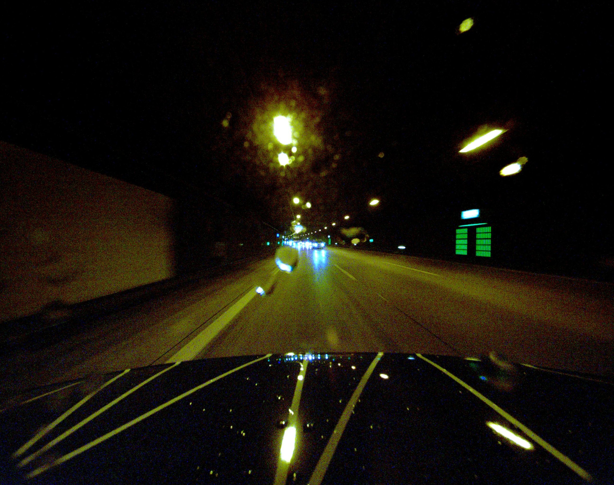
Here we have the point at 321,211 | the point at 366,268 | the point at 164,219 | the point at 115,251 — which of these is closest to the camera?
the point at 115,251

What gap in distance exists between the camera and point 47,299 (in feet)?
14.9

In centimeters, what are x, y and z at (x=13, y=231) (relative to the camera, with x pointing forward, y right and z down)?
(402, -549, -26)

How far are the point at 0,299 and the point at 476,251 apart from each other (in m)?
18.9

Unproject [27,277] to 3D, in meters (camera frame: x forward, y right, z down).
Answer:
(4.21, -5.49, 0.64)

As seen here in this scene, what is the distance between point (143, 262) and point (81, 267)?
198 cm

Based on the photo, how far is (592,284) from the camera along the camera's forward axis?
6602mm

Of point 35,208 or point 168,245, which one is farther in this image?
point 168,245

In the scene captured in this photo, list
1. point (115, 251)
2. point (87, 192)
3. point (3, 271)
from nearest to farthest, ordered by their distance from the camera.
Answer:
point (3, 271), point (87, 192), point (115, 251)

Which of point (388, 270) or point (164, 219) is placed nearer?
point (164, 219)

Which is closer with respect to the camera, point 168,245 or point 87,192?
point 87,192

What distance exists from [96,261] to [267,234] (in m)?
26.6

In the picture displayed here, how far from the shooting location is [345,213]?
26.3m

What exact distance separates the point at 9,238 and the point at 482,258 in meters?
18.4

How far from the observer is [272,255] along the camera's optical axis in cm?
2825

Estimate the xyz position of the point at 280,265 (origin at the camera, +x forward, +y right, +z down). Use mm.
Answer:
(16106, -2086, 1505)

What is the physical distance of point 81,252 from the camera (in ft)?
17.1

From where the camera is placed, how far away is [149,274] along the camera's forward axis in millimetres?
7448

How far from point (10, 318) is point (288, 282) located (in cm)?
689

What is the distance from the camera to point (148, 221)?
743 centimetres

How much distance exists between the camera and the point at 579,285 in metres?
6.62

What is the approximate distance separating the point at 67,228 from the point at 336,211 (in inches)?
857

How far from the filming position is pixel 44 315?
4476 millimetres
